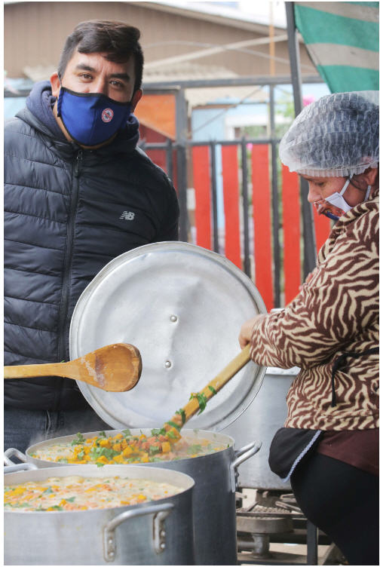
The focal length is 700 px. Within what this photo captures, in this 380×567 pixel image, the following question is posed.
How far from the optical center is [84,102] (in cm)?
243

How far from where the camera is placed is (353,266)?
1.70 metres

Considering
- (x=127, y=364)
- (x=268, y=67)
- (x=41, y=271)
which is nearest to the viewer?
(x=127, y=364)

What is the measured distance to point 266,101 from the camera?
361 inches

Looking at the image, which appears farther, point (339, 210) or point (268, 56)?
point (268, 56)

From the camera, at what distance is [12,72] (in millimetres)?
10344

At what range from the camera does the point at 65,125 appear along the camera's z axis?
8.17 feet

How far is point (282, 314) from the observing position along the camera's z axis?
1.84 metres

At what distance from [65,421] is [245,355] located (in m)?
0.86

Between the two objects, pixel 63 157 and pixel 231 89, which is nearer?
pixel 63 157

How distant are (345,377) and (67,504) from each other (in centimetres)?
74

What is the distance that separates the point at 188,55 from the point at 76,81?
25.5 feet

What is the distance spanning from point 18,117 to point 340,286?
1.52 m

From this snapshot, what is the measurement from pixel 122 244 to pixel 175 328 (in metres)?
0.39

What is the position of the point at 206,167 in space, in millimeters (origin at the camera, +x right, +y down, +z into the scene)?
(175, -1249, 7547)

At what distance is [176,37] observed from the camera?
1055 centimetres

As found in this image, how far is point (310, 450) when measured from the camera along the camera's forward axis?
1818mm

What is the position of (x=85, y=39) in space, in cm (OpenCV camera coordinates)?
(-37, -86, 247)

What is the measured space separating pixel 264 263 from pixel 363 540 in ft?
19.6

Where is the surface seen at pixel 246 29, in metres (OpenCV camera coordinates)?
(0.84, -3.79, 10.44)

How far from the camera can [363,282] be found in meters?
1.69

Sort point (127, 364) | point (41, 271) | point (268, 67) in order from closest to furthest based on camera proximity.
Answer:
point (127, 364), point (41, 271), point (268, 67)
